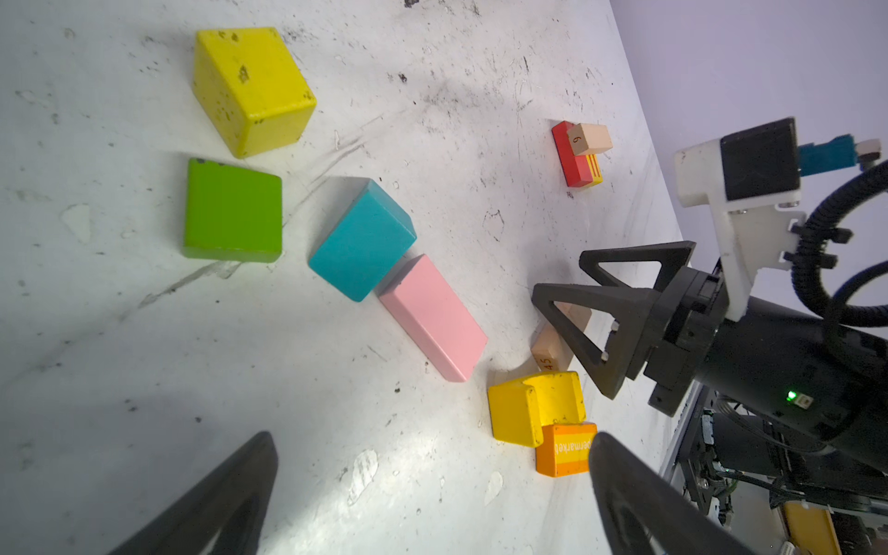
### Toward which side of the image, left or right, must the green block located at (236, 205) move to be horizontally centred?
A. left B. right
B

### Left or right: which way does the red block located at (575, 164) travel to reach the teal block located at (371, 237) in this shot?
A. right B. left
B

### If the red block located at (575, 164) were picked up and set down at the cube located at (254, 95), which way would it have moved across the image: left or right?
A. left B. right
A

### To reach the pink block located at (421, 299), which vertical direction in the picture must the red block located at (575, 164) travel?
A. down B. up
A

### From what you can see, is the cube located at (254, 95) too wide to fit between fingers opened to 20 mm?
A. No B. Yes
B

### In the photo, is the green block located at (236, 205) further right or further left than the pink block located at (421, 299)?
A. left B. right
A

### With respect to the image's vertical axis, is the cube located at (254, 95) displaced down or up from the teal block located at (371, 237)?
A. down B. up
B

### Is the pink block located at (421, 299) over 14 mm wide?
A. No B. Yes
B

